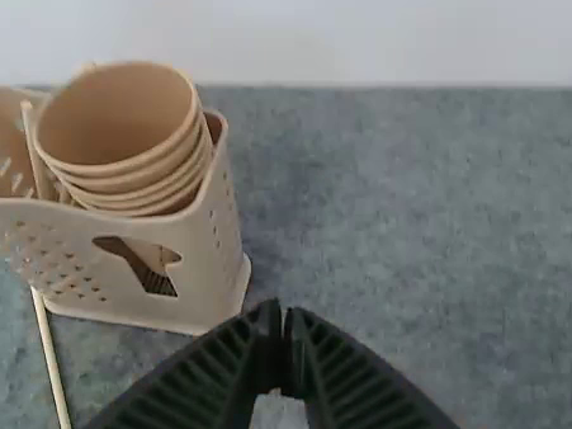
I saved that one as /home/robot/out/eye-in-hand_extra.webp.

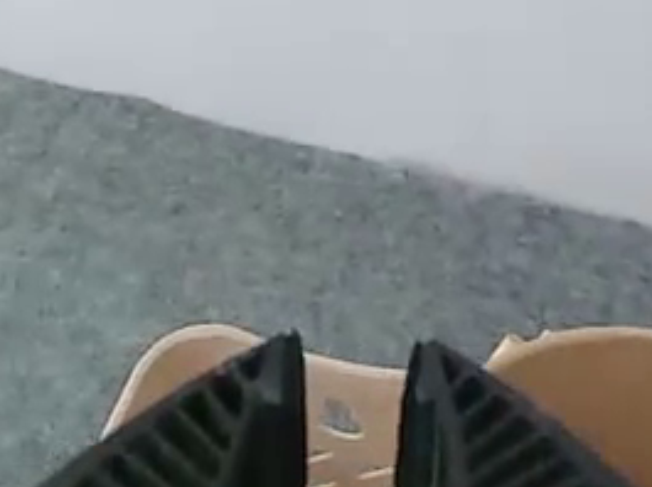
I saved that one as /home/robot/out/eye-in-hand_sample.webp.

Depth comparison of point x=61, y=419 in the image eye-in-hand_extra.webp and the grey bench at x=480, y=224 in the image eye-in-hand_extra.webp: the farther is the grey bench at x=480, y=224 in the image eye-in-hand_extra.webp.
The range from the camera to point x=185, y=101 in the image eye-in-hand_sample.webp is 53.2 centimetres.
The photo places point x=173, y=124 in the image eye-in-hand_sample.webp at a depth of 49.9 centimetres.
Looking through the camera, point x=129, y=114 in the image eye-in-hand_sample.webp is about 50.7 centimetres away.
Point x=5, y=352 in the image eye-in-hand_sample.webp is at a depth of 44.3 centimetres.
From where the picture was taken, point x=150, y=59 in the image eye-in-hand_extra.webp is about 52.1 centimetres away.
